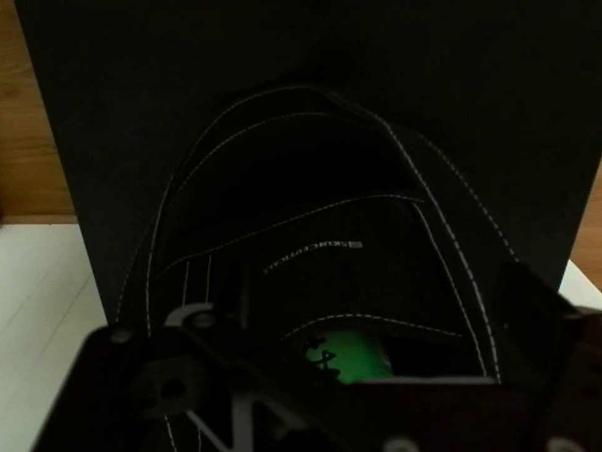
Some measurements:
true distance the surface at (439,68) to the surface at (360,295):
10.0 inches
the surface at (360,295) distance to camera:
12.1 inches
the surface at (439,68) range from camera:
17.3 inches
greater camera distance (the surface at (433,336), the surface at (47,182)):
The surface at (47,182)
the surface at (302,26) range from camera:
16.4 inches
the surface at (83,37) camera depth:
16.3 inches
the surface at (586,223) distance from lens:
41.7 inches
